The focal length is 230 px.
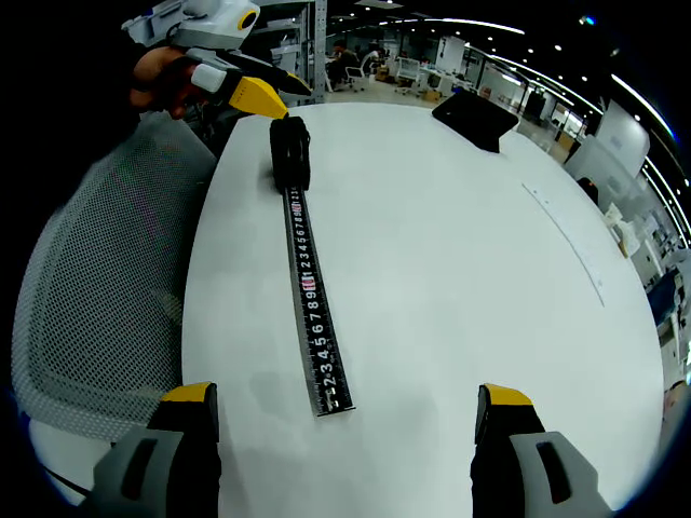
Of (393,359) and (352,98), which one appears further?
(352,98)

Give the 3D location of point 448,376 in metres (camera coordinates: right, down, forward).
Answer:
(0.079, 0.081, 0.154)

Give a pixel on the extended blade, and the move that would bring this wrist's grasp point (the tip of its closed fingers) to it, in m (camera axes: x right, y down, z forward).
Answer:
(314,313), offset (-0.030, -0.030, 0.049)

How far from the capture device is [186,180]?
260mm

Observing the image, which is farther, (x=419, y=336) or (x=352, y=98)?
(x=352, y=98)

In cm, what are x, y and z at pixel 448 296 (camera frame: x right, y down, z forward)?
(9.1, 2.1, 19.2)

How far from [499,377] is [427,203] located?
20.7 cm

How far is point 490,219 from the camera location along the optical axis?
0.828ft

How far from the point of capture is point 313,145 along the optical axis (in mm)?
323

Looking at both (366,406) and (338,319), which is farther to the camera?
(338,319)

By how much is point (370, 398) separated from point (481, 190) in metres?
0.32

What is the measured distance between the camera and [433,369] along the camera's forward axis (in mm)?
158

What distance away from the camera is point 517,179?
0.33 m

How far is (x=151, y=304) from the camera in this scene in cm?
15.8

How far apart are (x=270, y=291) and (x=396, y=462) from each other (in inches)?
6.70

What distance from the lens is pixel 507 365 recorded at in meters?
0.16

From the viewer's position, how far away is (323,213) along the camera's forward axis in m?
0.24

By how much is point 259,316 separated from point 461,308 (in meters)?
0.17
